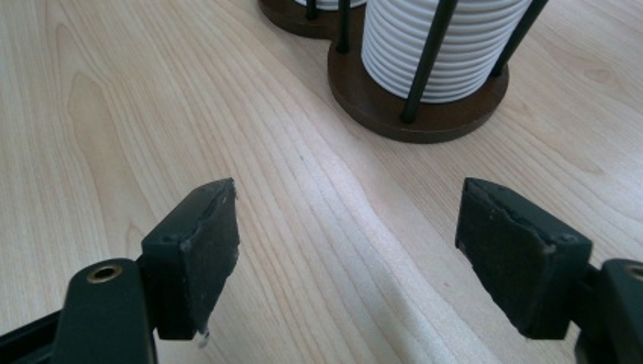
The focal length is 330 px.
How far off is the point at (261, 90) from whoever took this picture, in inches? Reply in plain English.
The distance between the lens and the point at (261, 90) is 8.2 in.
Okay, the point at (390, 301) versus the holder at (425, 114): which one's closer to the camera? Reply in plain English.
In this photo, of the point at (390, 301) and the holder at (425, 114), the one closer to the camera is the point at (390, 301).
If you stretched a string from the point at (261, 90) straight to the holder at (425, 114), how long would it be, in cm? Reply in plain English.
Straight-line distance, the point at (261, 90) to the holder at (425, 114): 10.1 cm.
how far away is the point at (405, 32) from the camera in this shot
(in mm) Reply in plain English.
In this image, the depth of the point at (405, 32) is roughly 152 mm.
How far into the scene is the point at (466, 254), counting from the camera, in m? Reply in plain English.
The range from the camera to the point at (466, 254) is 0.097 m.
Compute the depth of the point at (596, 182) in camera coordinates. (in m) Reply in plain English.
The estimated depth of the point at (596, 182) from the camera is 0.170 m.
